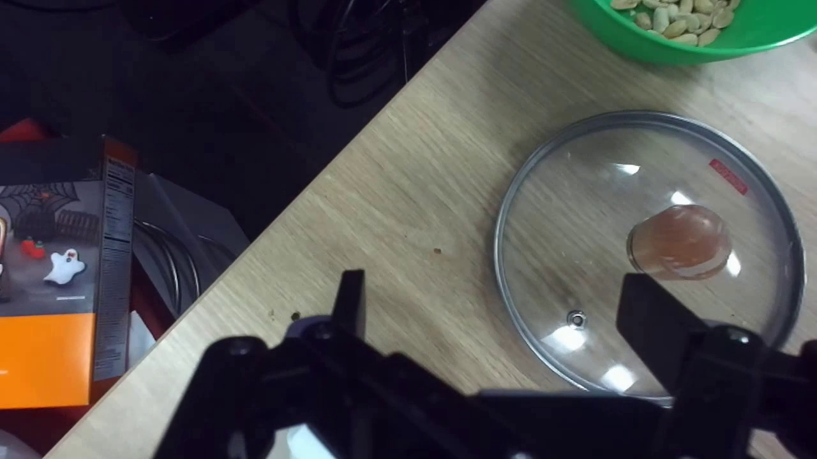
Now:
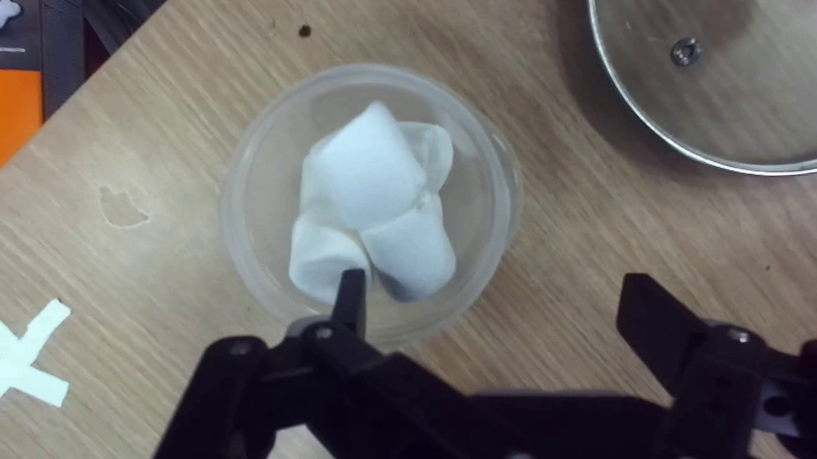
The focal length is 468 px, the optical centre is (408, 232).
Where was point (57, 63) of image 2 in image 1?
[107, 303]
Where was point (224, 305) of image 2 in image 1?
out of view
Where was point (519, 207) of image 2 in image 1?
hidden
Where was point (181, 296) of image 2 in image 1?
out of view
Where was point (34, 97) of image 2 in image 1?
[88, 333]
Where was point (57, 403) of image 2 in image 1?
out of view
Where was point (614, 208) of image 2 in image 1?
hidden
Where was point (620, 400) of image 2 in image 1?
on the gripper
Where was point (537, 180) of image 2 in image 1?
hidden
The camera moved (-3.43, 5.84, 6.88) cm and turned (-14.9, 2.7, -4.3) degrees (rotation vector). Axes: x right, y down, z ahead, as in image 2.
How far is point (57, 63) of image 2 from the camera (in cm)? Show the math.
Match in image 1: (107, 303)
Lens distortion: small
Without the rotation = (107, 303) rotated by (14.9, -2.7, 4.3) degrees = (75, 157)
Parallax in y = 157 - 63 = 94 px
Pixels from centre = 157 - 232 = -75 px
Depth = (focal length * move down - pixels from centre * move ahead) / parallax = (468 * 5.84 - (-75) * 6.88) / 94 = (2733.12 - (-516)) / 94 = 3249.12 / 94 = 34.6 cm
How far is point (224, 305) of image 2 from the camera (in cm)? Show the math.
Match in image 1: out of view, so can't triangulate
Estimated depth ~ 21.5 cm
